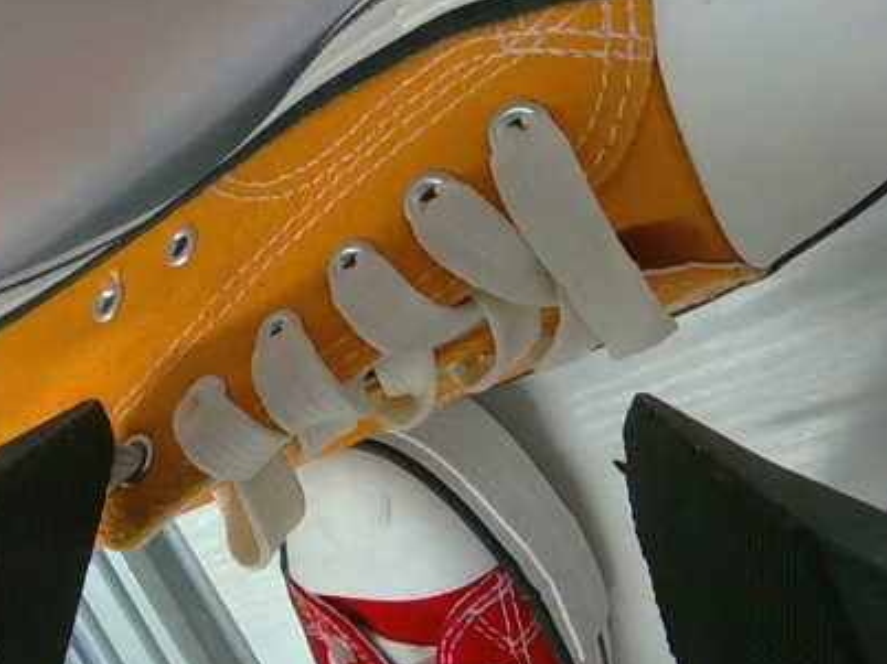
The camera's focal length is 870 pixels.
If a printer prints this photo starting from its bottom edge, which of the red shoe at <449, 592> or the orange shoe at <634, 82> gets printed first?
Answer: The red shoe.
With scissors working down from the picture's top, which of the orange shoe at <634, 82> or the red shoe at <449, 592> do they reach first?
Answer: The orange shoe.
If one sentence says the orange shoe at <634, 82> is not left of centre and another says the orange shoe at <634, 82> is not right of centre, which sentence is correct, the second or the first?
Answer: The first.
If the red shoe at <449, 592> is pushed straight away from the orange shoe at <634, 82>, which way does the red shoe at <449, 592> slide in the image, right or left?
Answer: Left.
